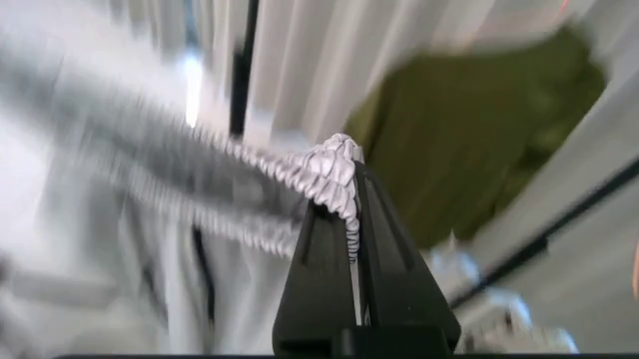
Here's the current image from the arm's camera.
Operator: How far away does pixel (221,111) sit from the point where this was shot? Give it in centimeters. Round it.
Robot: Close to 172 centimeters.
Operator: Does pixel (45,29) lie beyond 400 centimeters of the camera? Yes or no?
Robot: No.
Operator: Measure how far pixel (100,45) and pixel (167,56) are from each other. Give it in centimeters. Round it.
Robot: 36 centimeters
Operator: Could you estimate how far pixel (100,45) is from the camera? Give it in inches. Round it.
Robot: Looks like 73 inches.
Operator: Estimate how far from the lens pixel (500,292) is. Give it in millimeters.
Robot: It's about 1298 millimeters away.
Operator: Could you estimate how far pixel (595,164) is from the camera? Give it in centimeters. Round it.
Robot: That's 93 centimeters.
